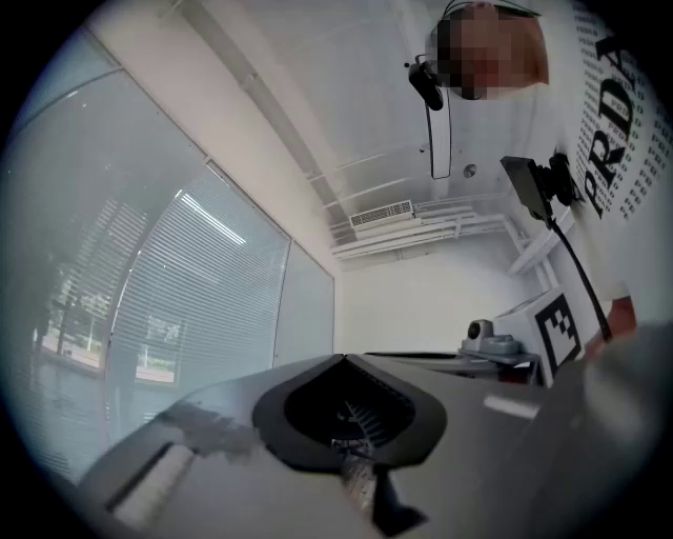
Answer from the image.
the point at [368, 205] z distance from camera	251 cm.
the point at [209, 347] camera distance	72 cm.
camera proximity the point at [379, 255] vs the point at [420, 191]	The point at [420, 191].
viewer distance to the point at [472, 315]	183 cm.
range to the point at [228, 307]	91 cm.
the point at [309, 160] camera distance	194 cm.
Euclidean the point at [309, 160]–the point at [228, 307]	209 cm.
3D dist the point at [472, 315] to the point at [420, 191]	203 cm.
